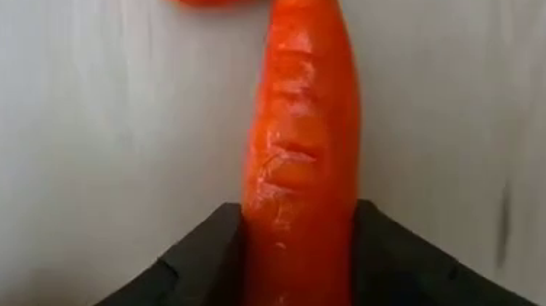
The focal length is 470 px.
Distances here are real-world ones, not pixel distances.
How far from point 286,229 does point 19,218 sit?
0.244ft

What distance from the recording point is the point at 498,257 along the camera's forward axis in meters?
0.132

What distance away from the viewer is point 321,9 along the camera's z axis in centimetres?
9.9

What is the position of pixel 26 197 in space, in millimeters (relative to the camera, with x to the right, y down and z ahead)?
(-65, 12, 120)

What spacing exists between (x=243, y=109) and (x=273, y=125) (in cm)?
2.6

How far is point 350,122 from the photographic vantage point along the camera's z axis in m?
0.100

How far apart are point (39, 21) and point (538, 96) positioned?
0.132 m

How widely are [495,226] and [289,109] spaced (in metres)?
0.073

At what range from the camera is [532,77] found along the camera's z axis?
0.127m

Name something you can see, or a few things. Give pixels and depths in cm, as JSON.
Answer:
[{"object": "orange carrot", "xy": [302, 122], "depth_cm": 9.6}]

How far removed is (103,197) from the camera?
0.122 meters

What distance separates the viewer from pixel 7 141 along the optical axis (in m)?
0.118

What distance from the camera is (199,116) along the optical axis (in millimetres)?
121

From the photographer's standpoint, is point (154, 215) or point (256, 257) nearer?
point (256, 257)

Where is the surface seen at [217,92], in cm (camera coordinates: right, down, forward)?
(-1.5, -1.6, 12.1)

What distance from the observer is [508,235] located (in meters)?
0.132

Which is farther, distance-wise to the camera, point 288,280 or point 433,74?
point 433,74

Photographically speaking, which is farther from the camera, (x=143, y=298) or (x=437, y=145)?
(x=437, y=145)
